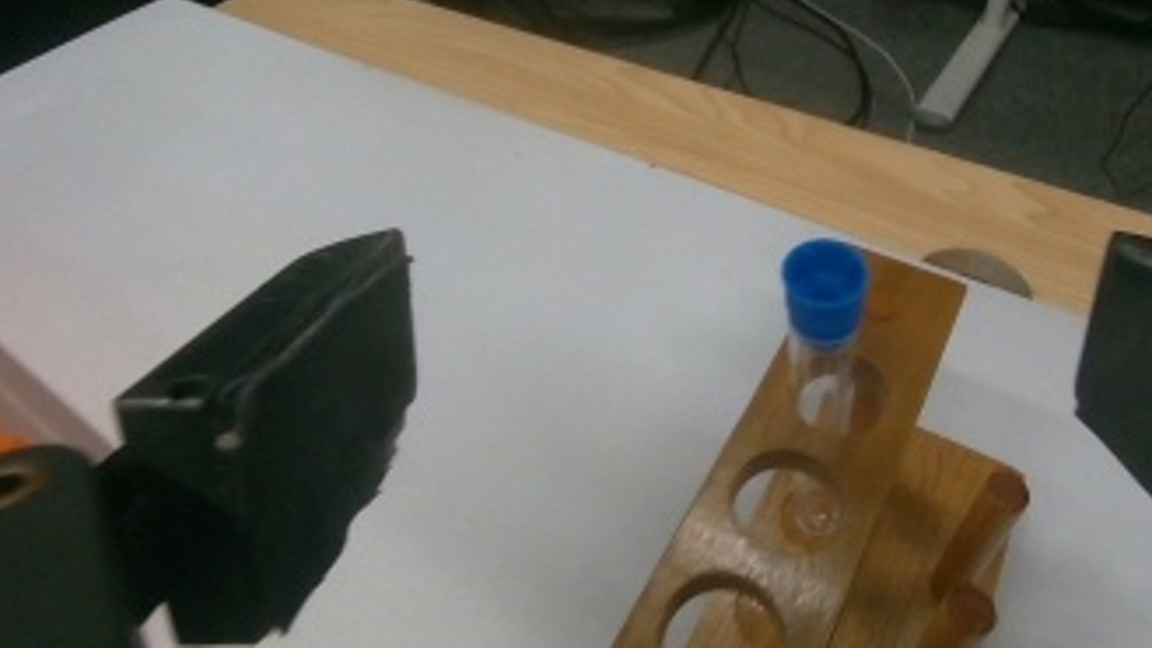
Q1. Estimate how far from the lens the ribbed blue cap is. In meters, please.
A1. 0.147

Q2. Jaw opening for the ribbed blue cap, in meters?
A2. 0.015

